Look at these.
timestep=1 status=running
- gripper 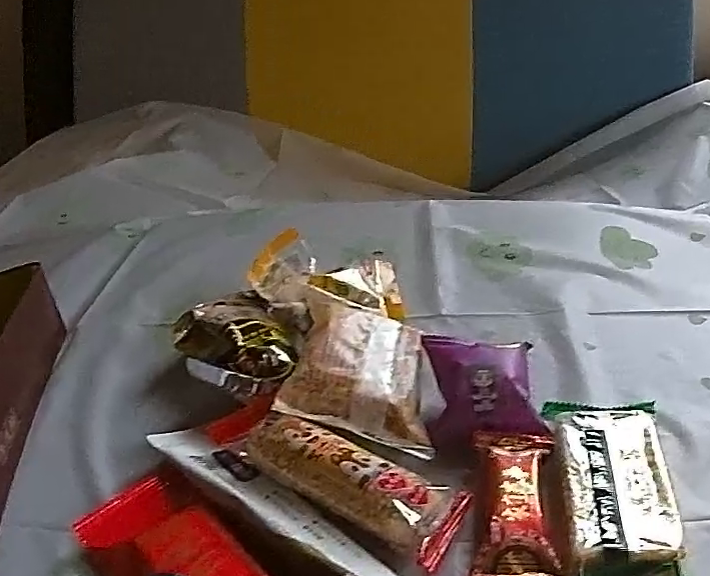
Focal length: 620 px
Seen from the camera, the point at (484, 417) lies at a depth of 26.3 cm.
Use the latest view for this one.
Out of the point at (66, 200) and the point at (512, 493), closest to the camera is the point at (512, 493).
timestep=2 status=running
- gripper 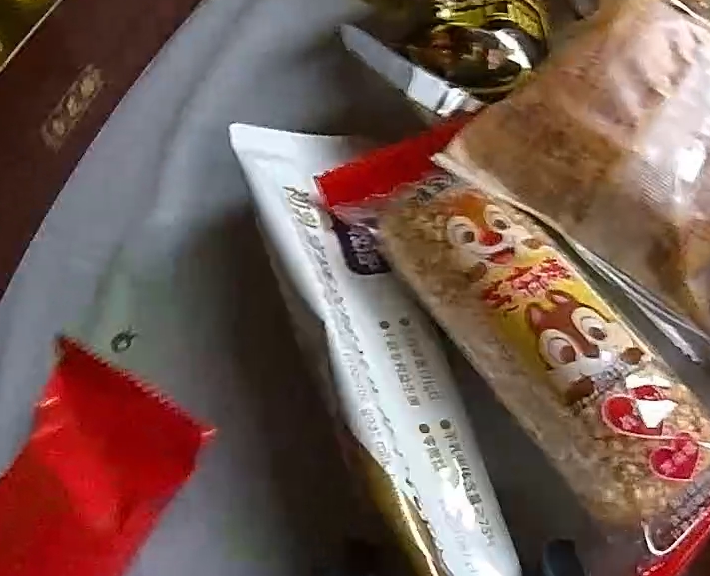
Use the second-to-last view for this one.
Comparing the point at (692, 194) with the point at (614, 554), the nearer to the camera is the point at (614, 554).
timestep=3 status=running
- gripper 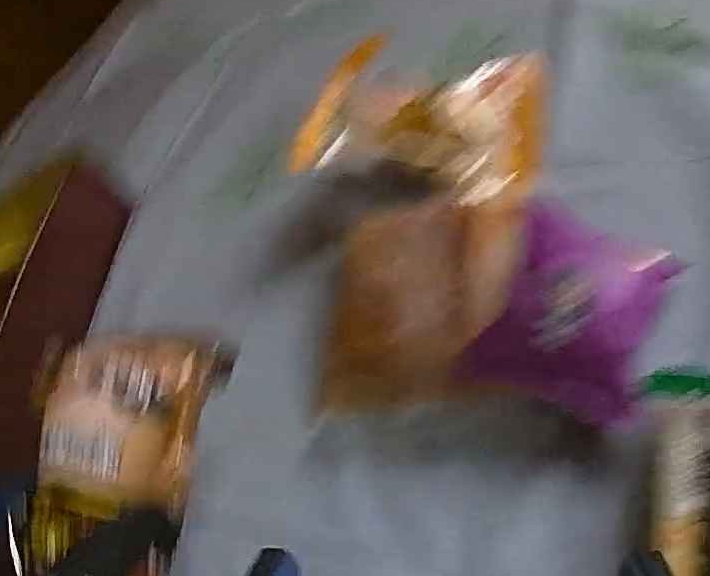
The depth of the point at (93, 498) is 17.0 cm.
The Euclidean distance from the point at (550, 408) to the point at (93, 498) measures 14.2 cm.
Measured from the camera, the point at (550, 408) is 17.1 cm away.
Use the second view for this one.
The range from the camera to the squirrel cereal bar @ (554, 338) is 10.9 cm.
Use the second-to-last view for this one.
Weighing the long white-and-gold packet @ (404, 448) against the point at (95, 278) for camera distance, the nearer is the long white-and-gold packet @ (404, 448).
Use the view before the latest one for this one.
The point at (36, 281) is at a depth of 19.2 cm.
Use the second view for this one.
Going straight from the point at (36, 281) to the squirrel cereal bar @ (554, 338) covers 16.9 cm.
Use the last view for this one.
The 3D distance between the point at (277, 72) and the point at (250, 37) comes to 7.6 cm.
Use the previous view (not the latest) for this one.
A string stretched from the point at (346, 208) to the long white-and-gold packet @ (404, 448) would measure 6.3 cm.
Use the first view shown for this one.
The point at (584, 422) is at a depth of 25.5 cm.
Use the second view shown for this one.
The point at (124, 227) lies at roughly 19.0 cm from the camera.
